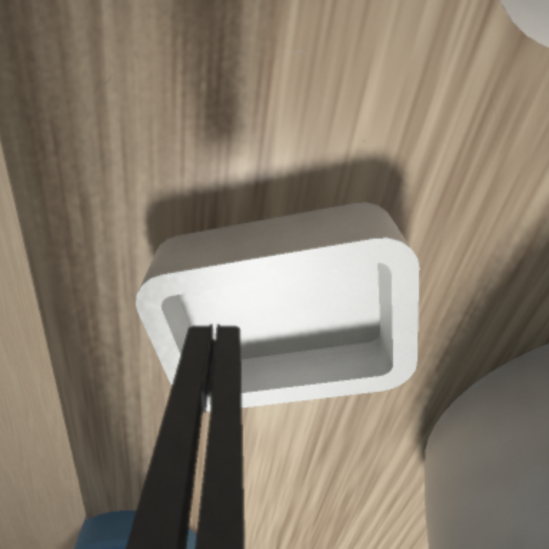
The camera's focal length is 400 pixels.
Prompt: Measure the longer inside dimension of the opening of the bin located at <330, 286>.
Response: 8 cm

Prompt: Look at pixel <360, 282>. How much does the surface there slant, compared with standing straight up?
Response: 90°

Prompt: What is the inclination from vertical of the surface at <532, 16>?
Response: 0°

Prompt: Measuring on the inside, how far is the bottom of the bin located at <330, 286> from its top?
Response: 2 cm

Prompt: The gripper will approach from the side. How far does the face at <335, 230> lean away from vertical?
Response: 0°

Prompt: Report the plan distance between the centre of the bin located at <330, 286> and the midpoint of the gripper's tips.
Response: 3 cm

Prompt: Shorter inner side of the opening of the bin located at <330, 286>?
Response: 5 cm

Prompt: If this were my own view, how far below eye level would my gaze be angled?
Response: 57°

